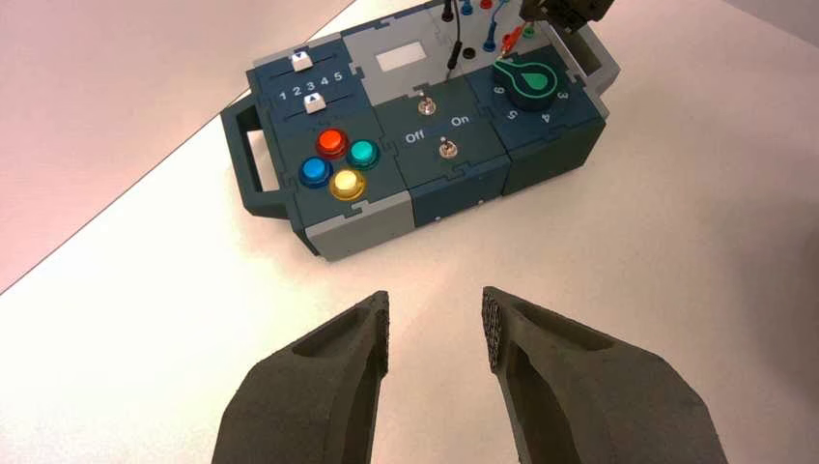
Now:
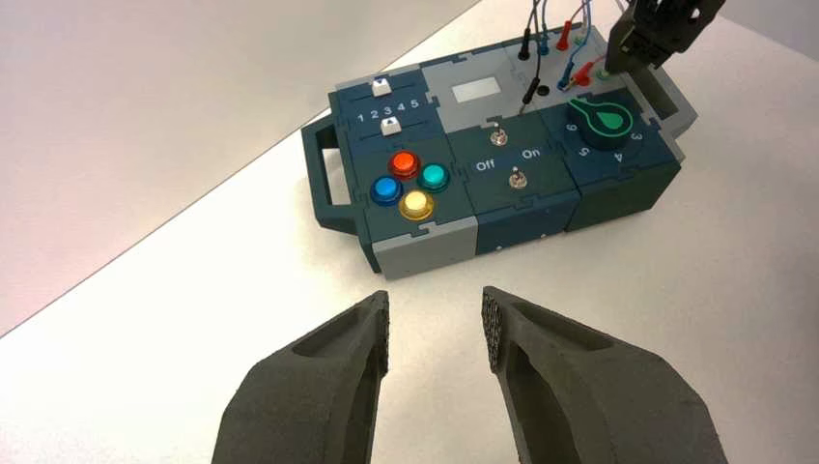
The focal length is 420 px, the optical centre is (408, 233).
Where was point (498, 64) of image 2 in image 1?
[422, 27]
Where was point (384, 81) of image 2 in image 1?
[304, 54]
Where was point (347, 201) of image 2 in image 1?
[275, 186]
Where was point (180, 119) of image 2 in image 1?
[80, 112]
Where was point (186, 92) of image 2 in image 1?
[82, 81]
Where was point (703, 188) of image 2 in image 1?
[631, 141]
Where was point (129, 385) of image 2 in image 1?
[68, 400]
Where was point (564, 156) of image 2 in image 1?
[493, 120]
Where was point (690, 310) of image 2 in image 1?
[622, 261]
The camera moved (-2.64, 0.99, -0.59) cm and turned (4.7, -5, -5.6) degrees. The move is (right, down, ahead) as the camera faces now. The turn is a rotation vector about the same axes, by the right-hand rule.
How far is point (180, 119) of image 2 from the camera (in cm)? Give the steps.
Match in image 1: (80, 112)
Lens distortion: small
Without the rotation = (80, 112) rotated by (-4.7, 5, 5.6) degrees = (152, 127)
Shift in x = 152 − 180 = -28 px
Pixels from centre = 152 − 408 = -256 px
Depth = (focal length × move right − pixels from centre × move ahead) / shift = (420 × (-2.64) − (-256) × (-0.59)) / (-28) = (-1108.8 − 151.04) / (-28) = -1259.84 / (-28) = 45.0 cm
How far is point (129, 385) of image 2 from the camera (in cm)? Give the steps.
Match in image 1: (68, 400)
Lens distortion: small
Without the rotation = (68, 400) rotated by (-4.7, 5, 5.6) degrees = (100, 397)
Shift in x = 100 − 129 = -29 px
Pixels from centre = 100 − 408 = -308 px
Depth = (focal length × move right − pixels from centre × move ahead) / shift = (420 × (-2.64) − (-308) × (-0.59)) / (-29) = (-1108.8 − 181.72) / (-29) = -1290.52 / (-29) = 44.5 cm
